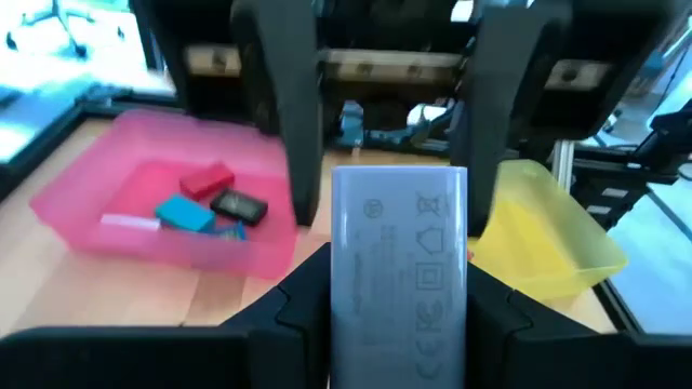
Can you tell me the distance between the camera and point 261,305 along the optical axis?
0.066 m

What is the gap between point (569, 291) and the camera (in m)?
0.406

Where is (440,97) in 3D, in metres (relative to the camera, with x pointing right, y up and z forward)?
(0.039, 0.043, 0.151)

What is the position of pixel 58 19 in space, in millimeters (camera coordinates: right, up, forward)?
(-2084, 1279, 2488)

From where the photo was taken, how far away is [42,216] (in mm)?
326

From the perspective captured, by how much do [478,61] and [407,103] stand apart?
4.7 centimetres

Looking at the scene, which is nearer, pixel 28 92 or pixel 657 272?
pixel 657 272

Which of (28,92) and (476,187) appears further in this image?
(28,92)

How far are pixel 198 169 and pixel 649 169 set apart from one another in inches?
30.77

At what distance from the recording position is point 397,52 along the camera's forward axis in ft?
0.462

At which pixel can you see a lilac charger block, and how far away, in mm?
(399, 271), 70 mm

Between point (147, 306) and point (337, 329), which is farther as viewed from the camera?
point (147, 306)

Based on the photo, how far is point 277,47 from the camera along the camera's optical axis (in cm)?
11.5

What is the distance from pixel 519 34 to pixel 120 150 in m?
0.475

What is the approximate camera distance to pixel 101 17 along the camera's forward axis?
2.637 m

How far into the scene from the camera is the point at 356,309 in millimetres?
70

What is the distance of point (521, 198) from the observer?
0.537 metres

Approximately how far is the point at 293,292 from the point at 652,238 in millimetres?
2462
